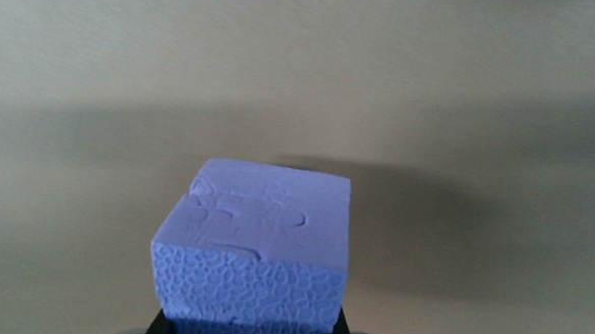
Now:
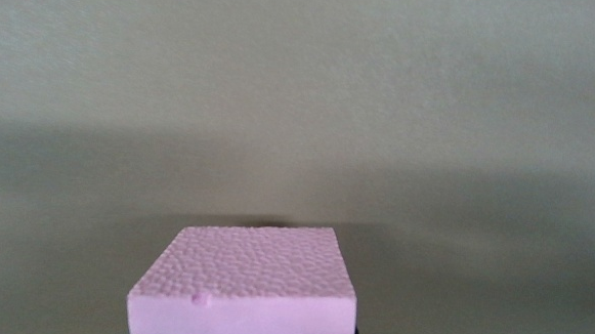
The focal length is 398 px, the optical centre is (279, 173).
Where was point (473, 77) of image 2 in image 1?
out of view
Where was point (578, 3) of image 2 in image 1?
out of view
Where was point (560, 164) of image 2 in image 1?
out of view
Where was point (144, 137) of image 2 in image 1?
out of view
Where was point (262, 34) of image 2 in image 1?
out of view
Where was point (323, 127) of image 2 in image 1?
out of view
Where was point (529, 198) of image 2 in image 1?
out of view
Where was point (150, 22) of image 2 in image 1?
out of view
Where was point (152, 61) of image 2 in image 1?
out of view
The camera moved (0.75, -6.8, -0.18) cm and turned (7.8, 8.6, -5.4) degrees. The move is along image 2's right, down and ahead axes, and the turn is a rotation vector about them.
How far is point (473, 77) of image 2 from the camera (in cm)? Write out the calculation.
In image 1: out of view, so can't triangulate
Depth by eye: about 19.3 cm
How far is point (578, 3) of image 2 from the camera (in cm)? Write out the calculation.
In image 1: out of view, so can't triangulate
Depth by eye: about 18.9 cm
